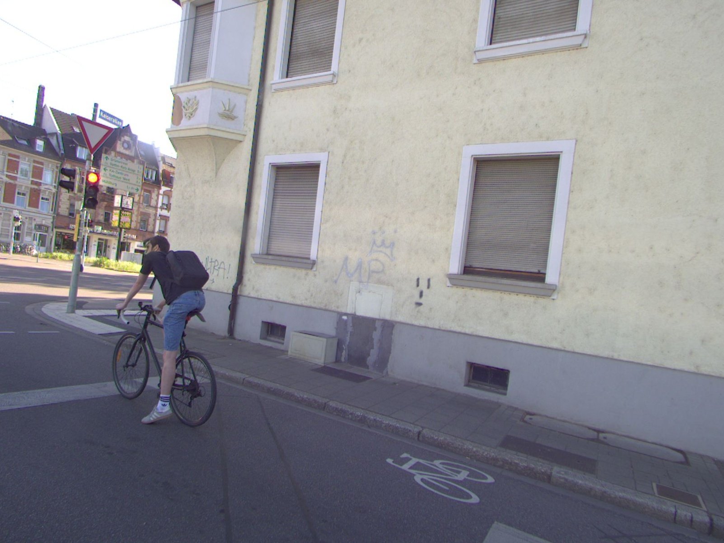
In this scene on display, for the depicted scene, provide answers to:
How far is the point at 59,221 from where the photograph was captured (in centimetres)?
5356

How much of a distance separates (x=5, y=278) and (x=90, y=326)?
1045 cm

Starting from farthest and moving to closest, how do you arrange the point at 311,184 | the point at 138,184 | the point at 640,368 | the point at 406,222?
the point at 138,184 → the point at 311,184 → the point at 406,222 → the point at 640,368

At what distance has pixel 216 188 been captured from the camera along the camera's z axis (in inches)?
374

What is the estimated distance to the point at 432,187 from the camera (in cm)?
714

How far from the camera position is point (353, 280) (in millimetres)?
7724

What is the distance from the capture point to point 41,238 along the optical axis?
52.3m

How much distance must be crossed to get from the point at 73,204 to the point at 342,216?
196ft

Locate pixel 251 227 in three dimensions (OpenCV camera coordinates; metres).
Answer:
(-2.24, -0.85, 8.94)

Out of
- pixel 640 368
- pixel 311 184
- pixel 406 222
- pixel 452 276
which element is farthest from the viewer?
pixel 311 184

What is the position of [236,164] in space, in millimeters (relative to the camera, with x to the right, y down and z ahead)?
(-2627, -2149, 9295)

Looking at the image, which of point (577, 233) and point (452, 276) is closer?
point (577, 233)

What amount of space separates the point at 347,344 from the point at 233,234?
3497 mm

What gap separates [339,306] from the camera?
7.82 meters

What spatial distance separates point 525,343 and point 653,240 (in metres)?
1.97

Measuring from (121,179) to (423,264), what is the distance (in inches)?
308

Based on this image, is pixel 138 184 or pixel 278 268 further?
pixel 138 184

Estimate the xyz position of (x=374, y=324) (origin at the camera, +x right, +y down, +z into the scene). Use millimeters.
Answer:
(199, 851, 7400)

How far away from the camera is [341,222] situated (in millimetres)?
7920

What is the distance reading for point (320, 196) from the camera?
816cm

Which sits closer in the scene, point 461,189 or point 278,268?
point 461,189

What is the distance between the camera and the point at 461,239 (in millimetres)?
6873

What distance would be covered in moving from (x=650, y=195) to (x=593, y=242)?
820 millimetres
